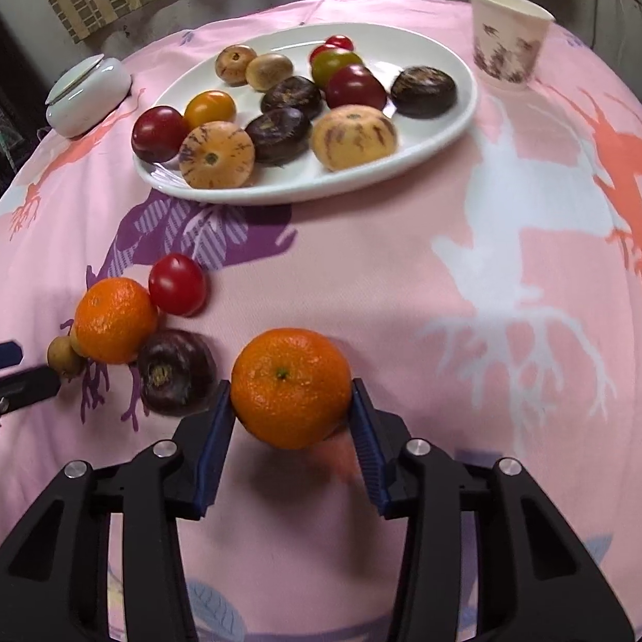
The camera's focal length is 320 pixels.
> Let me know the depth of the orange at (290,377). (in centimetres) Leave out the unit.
10.1
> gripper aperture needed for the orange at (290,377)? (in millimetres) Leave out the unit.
41
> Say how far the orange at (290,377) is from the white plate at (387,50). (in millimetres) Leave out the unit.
284
